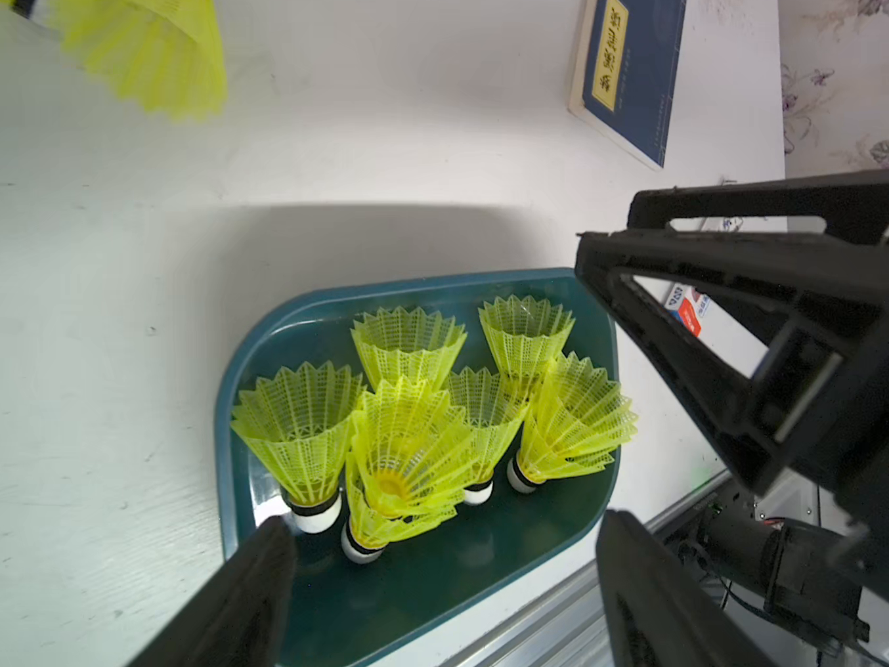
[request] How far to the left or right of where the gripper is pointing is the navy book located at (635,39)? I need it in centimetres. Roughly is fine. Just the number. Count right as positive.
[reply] +17
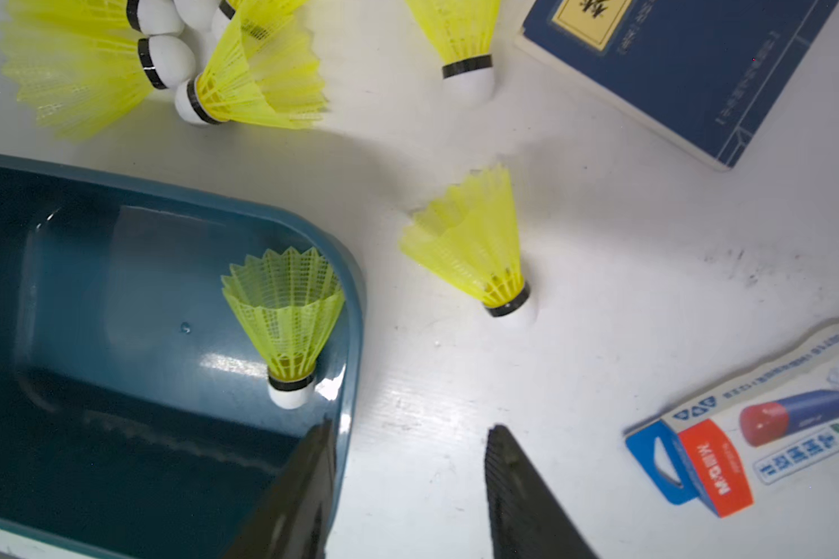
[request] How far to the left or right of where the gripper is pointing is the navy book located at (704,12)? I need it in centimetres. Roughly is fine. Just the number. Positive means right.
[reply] +15
